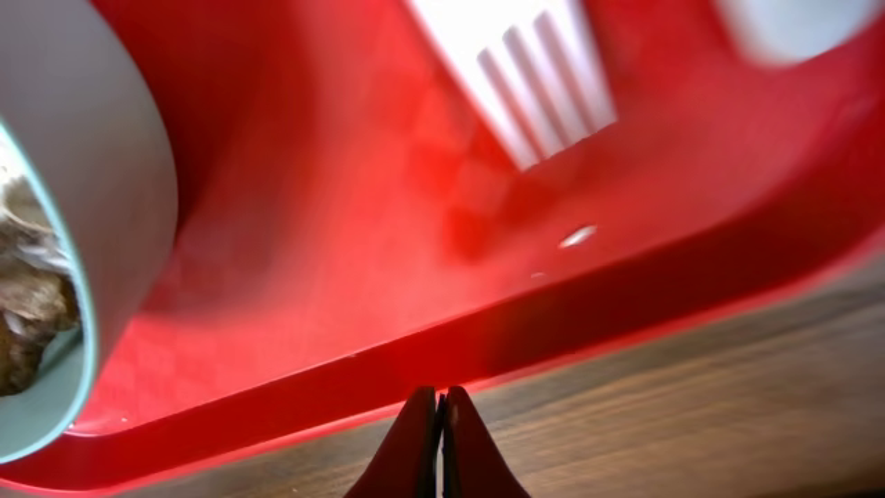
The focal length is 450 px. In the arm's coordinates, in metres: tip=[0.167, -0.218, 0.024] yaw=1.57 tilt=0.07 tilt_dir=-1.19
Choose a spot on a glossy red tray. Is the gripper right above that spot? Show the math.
Glossy red tray: pixel (374, 277)
Going straight down, the gripper lands at: (447, 320)
Offset right in the picture ≈ -0.020 m
Offset up in the picture ≈ 0.012 m
Picture right, in the arm's axes = (cos(yaw), sin(yaw)) = (cos(1.57), sin(1.57)) = (0.001, 1.000)
Picture up, in the arm's axes = (-sin(yaw), cos(yaw)) = (-1.000, 0.001)
Move = offset right × picture right + offset up × picture up = -0.020 × (0.001, 1.000) + 0.012 × (-1.000, 0.001) = (-0.012, -0.020) m
New position = tip + move = (0.167, -0.218) + (-0.012, -0.020) = (0.155, -0.238) m
Distance to move = √((-0.012)² + (-0.020)²) = 0.023 m
Lined up (within 0.02 m)? 0.023 ≥ 0.02, so no
